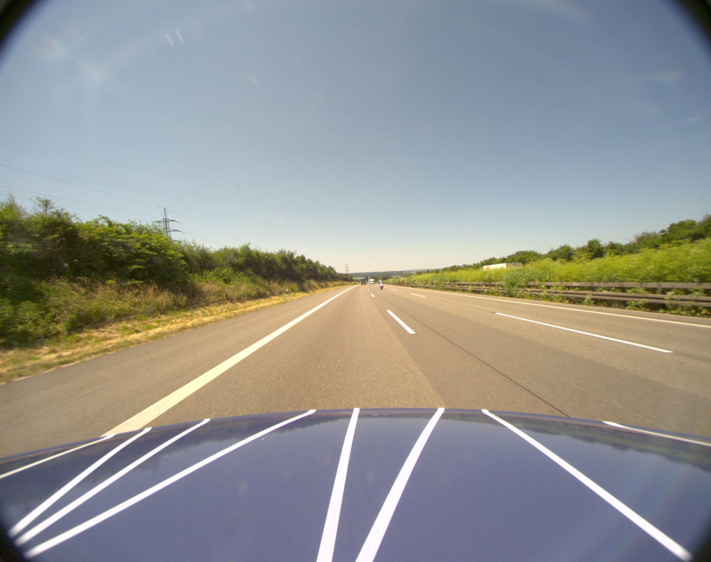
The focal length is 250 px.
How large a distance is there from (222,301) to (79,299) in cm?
877

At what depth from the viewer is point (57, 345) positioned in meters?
7.01

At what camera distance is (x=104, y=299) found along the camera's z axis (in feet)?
32.8

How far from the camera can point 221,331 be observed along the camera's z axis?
9144mm

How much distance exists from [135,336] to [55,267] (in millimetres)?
5476

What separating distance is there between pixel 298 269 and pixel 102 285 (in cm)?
3685

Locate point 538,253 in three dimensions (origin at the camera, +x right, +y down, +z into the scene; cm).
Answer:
(3862, -640, 5301)

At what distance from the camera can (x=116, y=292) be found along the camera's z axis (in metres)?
10.6

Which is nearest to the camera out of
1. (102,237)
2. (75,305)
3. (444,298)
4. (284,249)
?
(75,305)

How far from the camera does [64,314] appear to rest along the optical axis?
8.03m

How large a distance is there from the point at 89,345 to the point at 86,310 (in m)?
2.20

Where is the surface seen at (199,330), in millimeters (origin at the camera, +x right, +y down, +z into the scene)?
(-6021, 1790, 9556)

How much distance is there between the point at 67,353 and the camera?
6.89 metres

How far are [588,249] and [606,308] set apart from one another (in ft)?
131

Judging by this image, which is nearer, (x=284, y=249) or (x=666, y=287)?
(x=666, y=287)

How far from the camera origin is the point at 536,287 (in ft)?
50.1

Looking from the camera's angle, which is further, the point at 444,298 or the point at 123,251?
the point at 444,298

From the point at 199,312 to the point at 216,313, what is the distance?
867mm

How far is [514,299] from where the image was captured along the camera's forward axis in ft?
55.5

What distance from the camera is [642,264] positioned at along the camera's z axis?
1025 cm

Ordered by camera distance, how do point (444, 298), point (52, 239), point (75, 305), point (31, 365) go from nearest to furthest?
point (31, 365), point (75, 305), point (52, 239), point (444, 298)

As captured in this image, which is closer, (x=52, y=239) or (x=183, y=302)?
(x=52, y=239)

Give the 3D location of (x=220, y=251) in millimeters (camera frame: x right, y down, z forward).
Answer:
(-13283, -3159, 24382)
